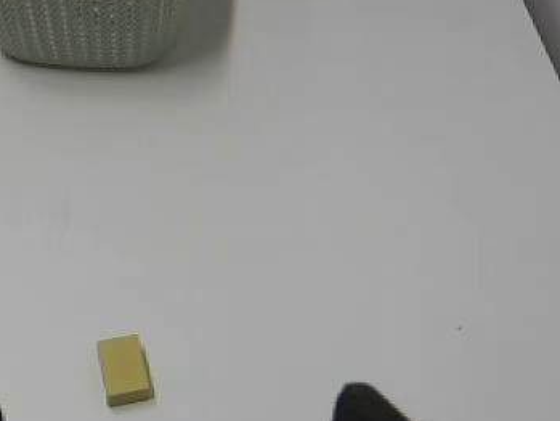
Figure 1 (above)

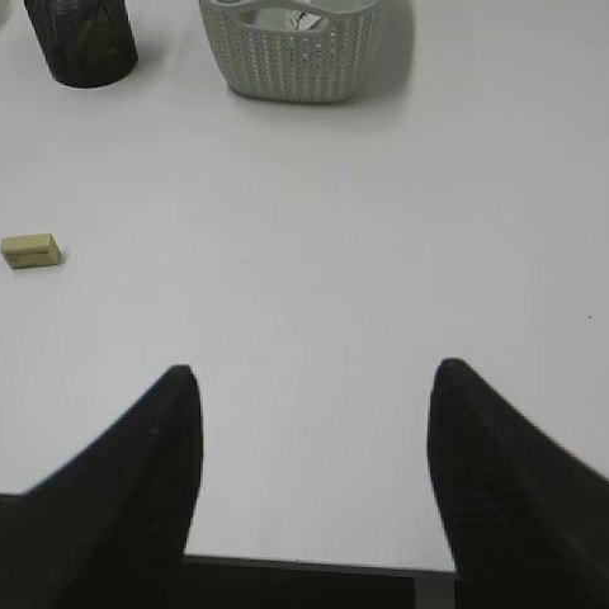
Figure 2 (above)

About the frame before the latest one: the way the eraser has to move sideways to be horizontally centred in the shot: right.
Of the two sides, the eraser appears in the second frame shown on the left.
